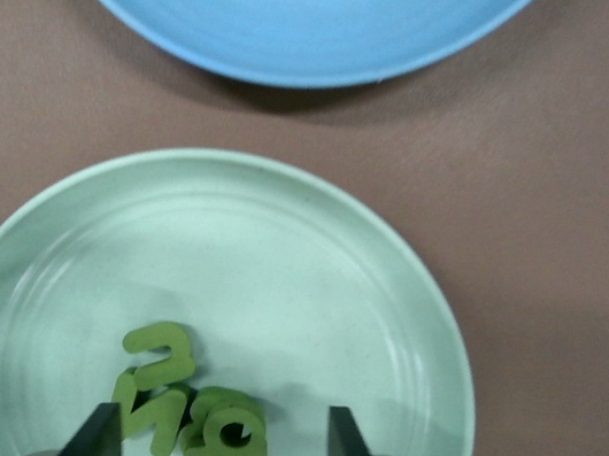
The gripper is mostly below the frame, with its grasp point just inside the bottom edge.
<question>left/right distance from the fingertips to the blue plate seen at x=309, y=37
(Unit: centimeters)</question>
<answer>Right 3 centimeters.</answer>
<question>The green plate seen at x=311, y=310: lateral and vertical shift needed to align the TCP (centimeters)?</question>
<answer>Right 3 centimeters, up 4 centimeters.</answer>
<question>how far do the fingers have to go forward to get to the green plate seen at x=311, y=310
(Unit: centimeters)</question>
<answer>1 centimeter.</answer>
